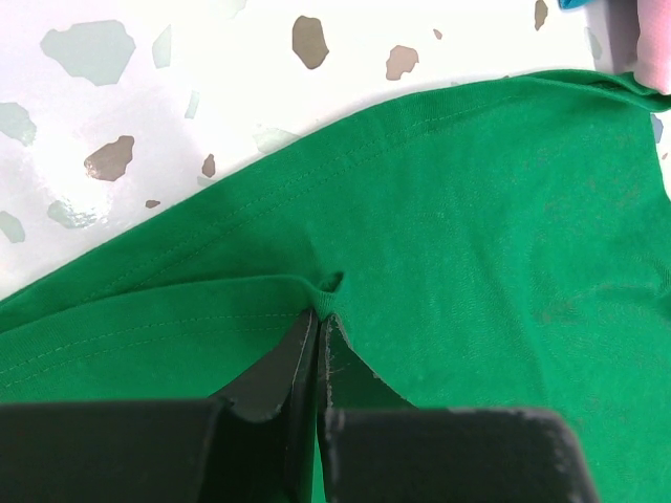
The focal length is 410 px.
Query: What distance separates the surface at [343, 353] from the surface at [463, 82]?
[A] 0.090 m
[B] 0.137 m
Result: [B] 0.137 m
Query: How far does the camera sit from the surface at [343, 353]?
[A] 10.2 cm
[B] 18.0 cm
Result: [A] 10.2 cm
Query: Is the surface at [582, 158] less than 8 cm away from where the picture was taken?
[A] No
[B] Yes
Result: [A] No
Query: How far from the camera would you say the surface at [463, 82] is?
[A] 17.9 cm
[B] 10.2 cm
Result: [A] 17.9 cm
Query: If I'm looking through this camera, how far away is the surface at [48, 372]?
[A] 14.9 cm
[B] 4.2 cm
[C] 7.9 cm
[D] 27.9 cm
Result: [A] 14.9 cm
